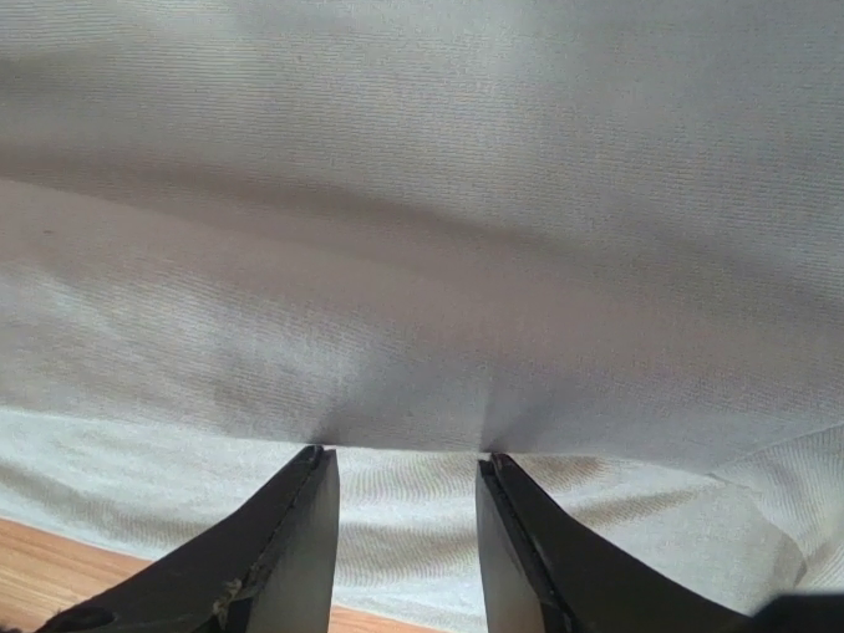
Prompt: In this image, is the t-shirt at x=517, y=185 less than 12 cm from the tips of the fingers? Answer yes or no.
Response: Yes.

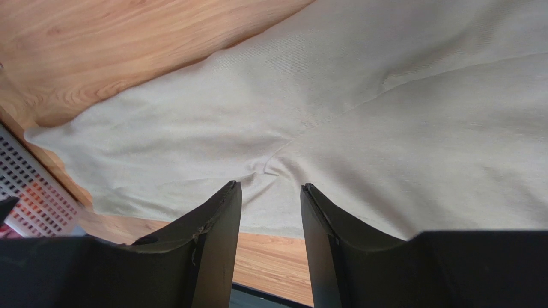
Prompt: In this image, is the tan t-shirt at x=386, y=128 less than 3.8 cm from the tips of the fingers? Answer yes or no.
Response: No.

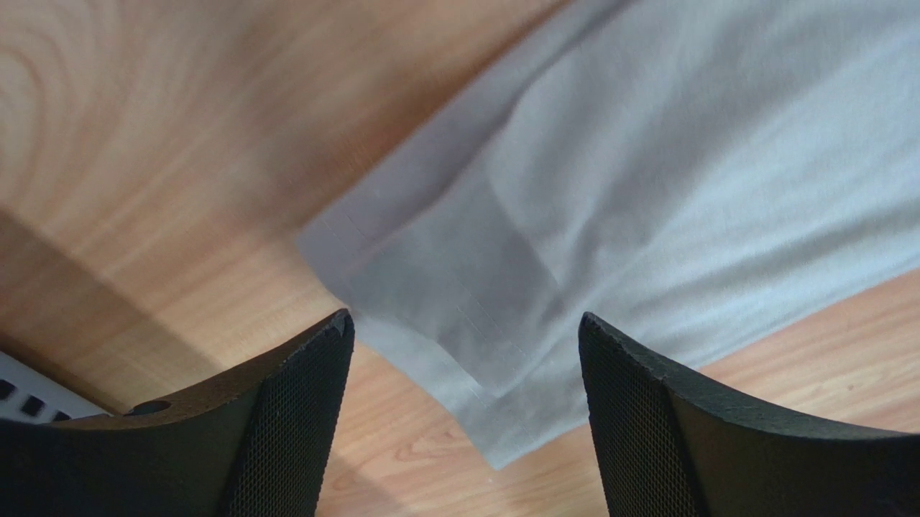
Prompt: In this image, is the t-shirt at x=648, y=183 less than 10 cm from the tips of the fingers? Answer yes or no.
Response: Yes.

